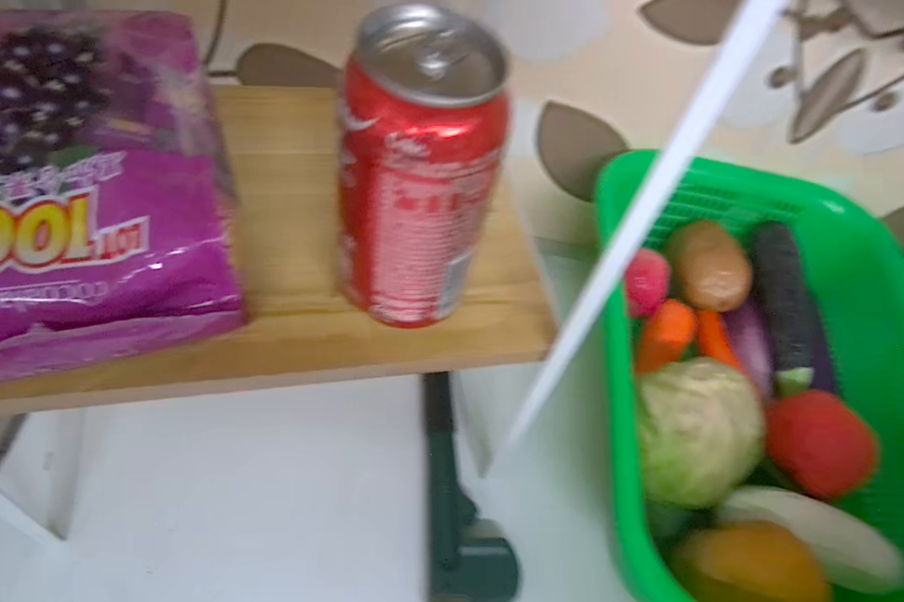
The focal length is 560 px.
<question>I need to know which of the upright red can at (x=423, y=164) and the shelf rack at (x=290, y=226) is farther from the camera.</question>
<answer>shelf rack</answer>
